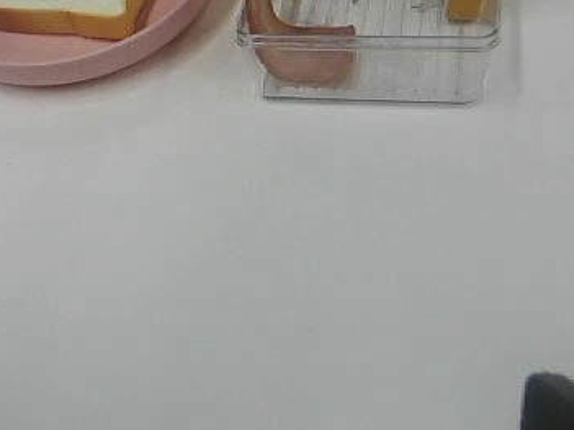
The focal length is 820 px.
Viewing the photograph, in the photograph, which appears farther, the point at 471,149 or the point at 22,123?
the point at 22,123

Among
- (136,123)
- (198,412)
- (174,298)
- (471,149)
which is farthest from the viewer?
(136,123)

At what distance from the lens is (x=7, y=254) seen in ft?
1.354

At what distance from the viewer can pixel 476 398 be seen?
1.137 ft

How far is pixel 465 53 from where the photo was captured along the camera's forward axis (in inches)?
16.23

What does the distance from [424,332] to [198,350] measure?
0.333ft

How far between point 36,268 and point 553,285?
24.7 centimetres

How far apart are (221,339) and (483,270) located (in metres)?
0.125

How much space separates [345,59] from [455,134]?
6.9cm

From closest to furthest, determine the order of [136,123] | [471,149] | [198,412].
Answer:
[198,412], [471,149], [136,123]

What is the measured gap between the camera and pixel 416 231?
399mm

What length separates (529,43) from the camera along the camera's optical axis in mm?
467

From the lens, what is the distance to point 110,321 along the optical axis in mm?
383

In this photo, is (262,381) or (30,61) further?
(30,61)

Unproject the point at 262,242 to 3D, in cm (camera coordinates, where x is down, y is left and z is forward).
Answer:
(1.4, 1.2, 40.3)

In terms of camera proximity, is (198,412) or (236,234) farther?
(236,234)

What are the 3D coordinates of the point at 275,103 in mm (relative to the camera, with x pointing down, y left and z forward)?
(-62, 7, 458)

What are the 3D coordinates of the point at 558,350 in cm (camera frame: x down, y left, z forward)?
(5.8, -11.5, 35.6)

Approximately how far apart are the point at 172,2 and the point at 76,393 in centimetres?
26.0

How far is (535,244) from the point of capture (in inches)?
15.31

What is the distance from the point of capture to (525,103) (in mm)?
441

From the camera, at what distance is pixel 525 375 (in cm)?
35.1

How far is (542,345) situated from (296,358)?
105 mm
